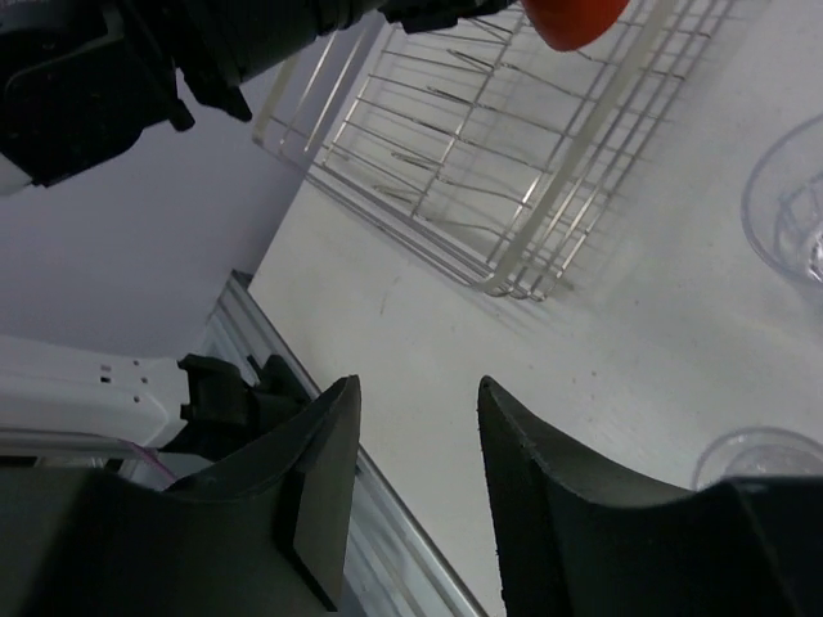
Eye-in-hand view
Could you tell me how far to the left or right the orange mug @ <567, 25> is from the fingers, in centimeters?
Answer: right 8.3
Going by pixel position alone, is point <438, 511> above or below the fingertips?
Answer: below
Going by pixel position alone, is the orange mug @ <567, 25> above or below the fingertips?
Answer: above
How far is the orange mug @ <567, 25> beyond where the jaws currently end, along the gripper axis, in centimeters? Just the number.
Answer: 22.3
